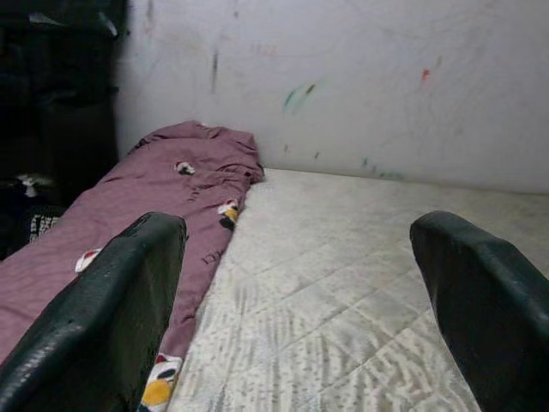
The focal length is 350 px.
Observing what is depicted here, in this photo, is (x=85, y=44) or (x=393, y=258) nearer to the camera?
(x=393, y=258)

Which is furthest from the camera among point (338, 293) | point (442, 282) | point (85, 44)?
point (85, 44)

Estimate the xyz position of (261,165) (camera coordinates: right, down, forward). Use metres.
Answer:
(-0.052, -0.139, 1.341)

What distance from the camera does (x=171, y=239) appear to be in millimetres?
89

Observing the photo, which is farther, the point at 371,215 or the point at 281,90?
the point at 281,90

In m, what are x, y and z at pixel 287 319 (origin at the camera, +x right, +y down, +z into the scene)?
(0.023, 0.215, 0.633)

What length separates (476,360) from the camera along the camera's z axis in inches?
2.91

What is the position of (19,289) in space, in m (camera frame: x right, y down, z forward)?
(-0.473, 0.164, 0.645)

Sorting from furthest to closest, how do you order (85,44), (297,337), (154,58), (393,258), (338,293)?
(154,58), (85,44), (393,258), (338,293), (297,337)

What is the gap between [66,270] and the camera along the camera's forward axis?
2.286 ft

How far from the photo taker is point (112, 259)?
68mm

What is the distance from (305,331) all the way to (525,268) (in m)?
0.585

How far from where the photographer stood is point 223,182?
1072mm

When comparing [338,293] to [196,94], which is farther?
[196,94]

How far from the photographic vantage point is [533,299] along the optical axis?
0.198ft

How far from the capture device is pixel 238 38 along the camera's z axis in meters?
1.169

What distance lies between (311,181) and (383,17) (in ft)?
1.871

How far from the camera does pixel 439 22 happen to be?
109.1 centimetres

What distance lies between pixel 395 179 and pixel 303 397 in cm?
97.2

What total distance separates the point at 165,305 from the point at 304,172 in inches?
48.19

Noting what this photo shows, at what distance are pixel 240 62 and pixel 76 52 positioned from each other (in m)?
0.496

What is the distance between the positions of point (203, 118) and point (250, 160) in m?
0.271

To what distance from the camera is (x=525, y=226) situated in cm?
102.8
